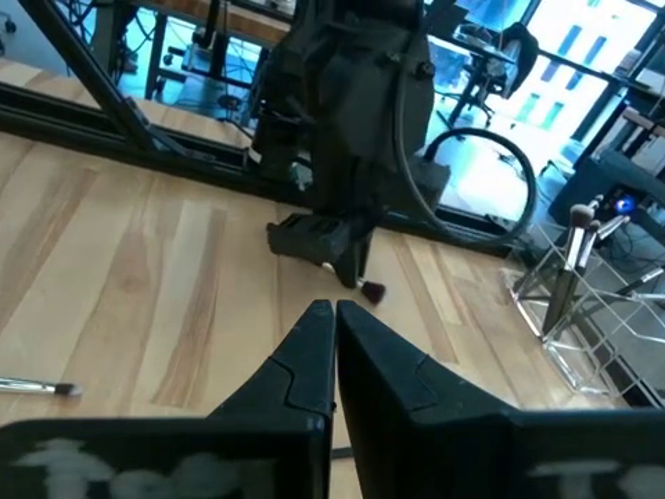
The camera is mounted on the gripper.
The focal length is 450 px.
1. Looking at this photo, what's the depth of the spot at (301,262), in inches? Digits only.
17.3
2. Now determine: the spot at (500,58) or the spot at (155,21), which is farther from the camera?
spot at (500,58)
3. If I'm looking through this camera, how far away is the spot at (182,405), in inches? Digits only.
10.8
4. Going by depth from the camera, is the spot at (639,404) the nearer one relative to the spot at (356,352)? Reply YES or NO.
NO
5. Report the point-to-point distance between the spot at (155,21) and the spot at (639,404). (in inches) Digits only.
97.4
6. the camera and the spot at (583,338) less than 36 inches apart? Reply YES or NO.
YES
